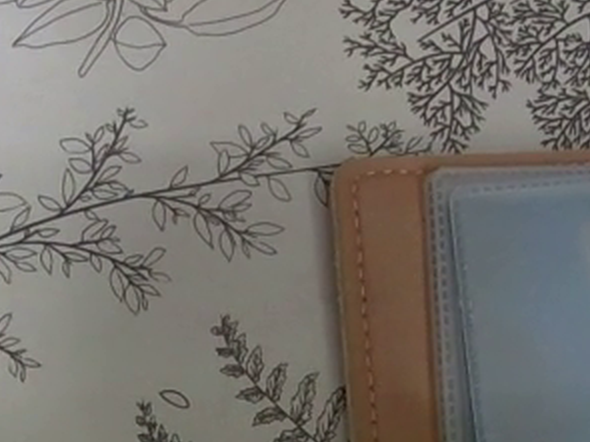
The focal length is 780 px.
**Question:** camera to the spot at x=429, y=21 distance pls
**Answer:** The camera is separated from the spot at x=429, y=21 by 0.152 m.

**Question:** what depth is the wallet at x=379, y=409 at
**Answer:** The camera is separated from the wallet at x=379, y=409 by 0.138 m.

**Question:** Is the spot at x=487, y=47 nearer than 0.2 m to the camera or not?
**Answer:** yep

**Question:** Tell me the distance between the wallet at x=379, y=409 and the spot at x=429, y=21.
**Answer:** The distance separating the wallet at x=379, y=409 and the spot at x=429, y=21 is roughly 0.073 m.

